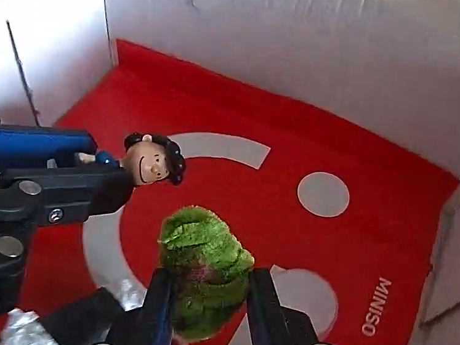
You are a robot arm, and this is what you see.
A grasp on the green plush toy at pixel (205, 259) requires a jaw opening of about 2.6 cm.
The maximum extent of the green plush toy at pixel (205, 259) is roughly 4.1 cm.
